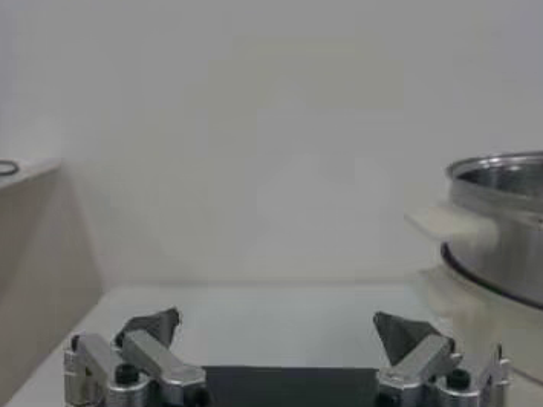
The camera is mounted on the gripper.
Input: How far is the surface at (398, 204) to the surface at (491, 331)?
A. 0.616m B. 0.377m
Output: B. 0.377m
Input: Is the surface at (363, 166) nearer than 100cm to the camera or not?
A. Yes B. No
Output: A. Yes
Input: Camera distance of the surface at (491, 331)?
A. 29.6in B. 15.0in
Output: B. 15.0in
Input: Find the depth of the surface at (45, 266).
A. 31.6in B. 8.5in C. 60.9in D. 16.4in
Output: A. 31.6in
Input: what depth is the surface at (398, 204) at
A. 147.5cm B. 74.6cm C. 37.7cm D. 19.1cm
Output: B. 74.6cm
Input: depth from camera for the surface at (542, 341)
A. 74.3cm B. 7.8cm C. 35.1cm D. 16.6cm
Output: C. 35.1cm
